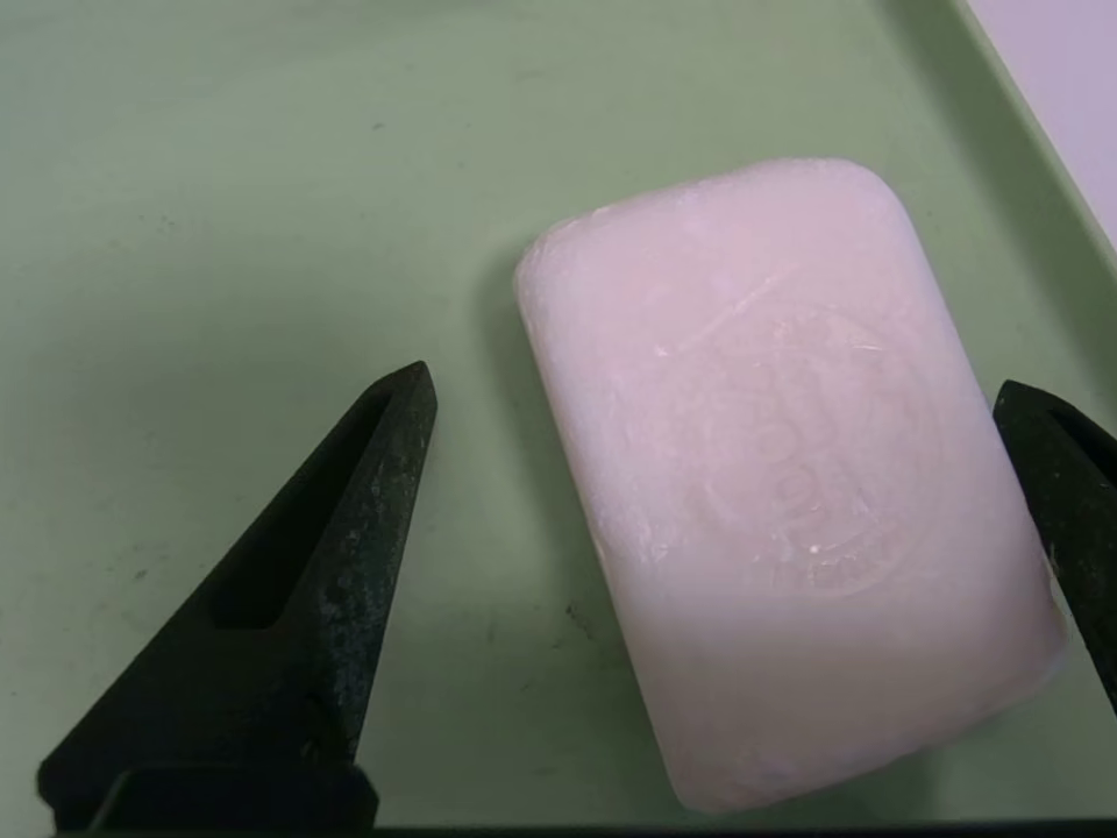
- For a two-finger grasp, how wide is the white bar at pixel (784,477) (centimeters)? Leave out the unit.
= 5.7
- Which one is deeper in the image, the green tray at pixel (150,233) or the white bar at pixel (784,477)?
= green tray
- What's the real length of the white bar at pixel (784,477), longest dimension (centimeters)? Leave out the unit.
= 8.1
